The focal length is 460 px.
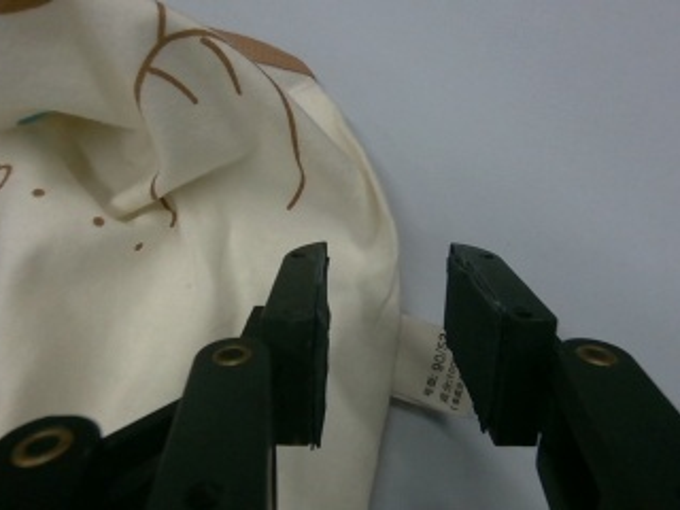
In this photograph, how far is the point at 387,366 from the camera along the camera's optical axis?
0.10 m

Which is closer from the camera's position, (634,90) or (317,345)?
(317,345)

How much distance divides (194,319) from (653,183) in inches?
5.61

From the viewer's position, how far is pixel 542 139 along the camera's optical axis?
0.497 ft

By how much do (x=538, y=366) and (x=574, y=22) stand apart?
0.16 metres

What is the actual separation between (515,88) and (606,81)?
0.03 meters

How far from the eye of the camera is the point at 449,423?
0.12 metres

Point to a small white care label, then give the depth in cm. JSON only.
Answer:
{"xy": [426, 368], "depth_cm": 10.0}

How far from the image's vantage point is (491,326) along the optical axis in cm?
7.5

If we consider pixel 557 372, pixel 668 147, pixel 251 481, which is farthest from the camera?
pixel 668 147

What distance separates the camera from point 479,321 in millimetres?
81

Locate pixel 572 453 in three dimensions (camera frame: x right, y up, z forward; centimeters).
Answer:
(3.2, -2.7, 6.3)

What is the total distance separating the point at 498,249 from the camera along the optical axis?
5.31 inches

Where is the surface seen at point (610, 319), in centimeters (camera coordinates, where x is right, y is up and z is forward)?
(7.5, -1.8, 12.5)

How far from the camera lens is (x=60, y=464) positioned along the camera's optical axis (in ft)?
0.17

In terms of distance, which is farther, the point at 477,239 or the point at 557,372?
the point at 477,239

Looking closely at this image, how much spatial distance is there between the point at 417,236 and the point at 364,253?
2.9 centimetres

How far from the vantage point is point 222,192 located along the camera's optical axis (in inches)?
4.90
